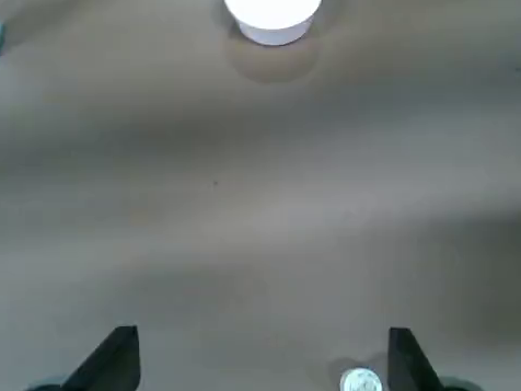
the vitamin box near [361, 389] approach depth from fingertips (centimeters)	19.7
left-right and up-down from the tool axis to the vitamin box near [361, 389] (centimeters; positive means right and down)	+6.8, +14.3
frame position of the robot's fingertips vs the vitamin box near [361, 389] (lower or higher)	higher
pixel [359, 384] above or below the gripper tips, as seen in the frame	below
